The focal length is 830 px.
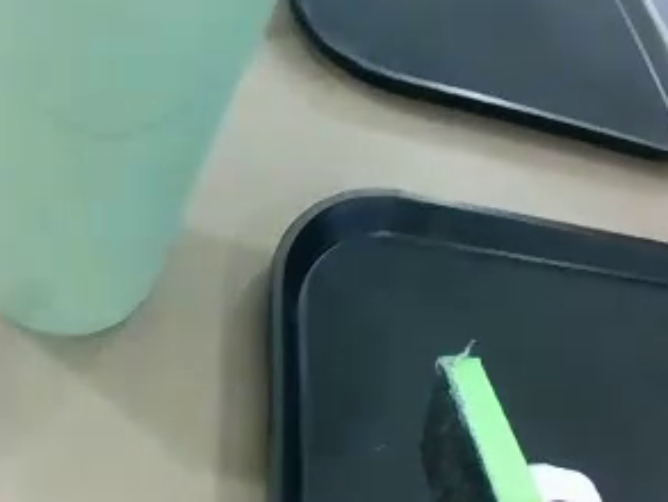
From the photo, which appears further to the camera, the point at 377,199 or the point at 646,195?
the point at 646,195

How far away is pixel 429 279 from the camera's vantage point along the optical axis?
334 mm

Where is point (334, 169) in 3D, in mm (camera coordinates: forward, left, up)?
(359, 0, 35)

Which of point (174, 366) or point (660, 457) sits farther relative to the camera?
point (660, 457)

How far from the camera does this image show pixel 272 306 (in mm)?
286

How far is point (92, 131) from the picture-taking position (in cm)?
18.4

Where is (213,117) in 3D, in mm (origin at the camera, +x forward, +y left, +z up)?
(206, 31, 34)

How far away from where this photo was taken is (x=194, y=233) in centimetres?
31.3

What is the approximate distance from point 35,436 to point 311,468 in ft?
0.30

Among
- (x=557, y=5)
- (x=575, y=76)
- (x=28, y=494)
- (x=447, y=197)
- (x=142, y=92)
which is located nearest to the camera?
(x=142, y=92)

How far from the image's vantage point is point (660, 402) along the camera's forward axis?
1.102 feet

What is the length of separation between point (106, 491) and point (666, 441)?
0.23 meters

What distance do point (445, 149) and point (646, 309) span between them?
0.12 metres

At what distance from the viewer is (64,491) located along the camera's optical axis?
0.24 meters

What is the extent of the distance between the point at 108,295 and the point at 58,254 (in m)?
0.03

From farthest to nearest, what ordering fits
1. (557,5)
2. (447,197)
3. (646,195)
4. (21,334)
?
(557,5) > (646,195) > (447,197) > (21,334)

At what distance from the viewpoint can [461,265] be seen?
34.5cm

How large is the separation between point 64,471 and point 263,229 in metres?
0.13

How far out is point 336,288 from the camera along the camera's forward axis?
0.32m

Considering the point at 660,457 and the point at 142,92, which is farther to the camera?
the point at 660,457

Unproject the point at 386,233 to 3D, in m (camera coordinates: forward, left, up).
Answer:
(0.340, -0.022, 0.007)

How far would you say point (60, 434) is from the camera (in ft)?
0.81

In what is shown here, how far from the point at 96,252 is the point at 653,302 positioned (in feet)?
0.86
